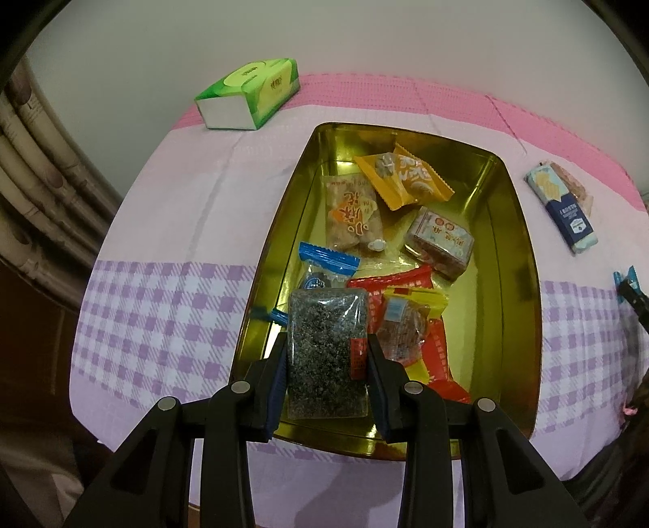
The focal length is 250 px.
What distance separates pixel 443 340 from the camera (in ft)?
0.469

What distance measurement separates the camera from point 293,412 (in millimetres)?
97

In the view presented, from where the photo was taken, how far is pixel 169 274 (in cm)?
19.5

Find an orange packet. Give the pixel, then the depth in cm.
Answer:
[406,178], 18.3 cm

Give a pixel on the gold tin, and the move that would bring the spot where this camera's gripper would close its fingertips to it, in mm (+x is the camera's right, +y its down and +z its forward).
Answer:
[523, 284], offset (139, -28, 3)

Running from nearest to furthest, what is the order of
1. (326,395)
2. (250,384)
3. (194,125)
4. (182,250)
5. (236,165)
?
(250,384), (326,395), (182,250), (236,165), (194,125)

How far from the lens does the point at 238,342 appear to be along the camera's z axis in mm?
118

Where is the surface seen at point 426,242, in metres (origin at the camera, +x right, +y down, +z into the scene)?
(0.072, -0.023, 0.165)

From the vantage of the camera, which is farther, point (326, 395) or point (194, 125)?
point (194, 125)

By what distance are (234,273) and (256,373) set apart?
0.401 feet

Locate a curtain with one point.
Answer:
[37, 191]

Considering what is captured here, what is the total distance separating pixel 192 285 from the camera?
7.41 inches

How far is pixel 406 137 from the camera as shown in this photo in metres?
0.186

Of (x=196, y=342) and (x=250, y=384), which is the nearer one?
(x=250, y=384)

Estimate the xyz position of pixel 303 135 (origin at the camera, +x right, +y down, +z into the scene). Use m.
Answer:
(-0.026, -0.163, 0.259)

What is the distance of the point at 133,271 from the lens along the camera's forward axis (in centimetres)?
20.0

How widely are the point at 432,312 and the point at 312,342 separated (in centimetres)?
7.6

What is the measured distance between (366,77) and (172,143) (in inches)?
13.41

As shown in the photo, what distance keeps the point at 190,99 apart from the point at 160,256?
422 mm

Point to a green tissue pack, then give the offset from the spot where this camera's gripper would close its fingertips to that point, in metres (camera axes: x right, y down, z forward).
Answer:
[250, 93], offset (-0.089, -0.249, 0.098)

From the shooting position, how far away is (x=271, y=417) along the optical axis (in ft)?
0.228
